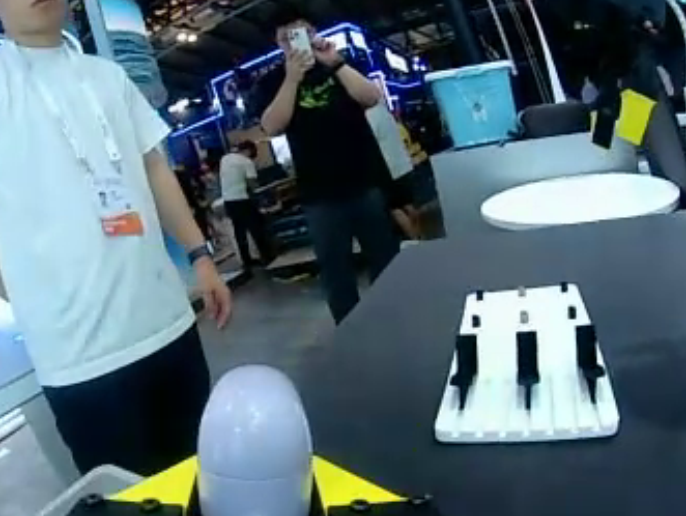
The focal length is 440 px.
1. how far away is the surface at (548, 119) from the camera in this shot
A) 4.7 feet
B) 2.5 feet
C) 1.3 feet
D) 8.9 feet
A)
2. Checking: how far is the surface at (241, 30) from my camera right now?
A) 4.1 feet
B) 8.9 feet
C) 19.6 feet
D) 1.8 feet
C)
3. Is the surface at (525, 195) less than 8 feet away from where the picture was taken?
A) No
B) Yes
B)
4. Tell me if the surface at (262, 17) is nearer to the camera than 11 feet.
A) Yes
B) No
B)
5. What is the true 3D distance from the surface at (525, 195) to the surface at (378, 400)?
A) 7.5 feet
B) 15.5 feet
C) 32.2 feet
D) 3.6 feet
D)
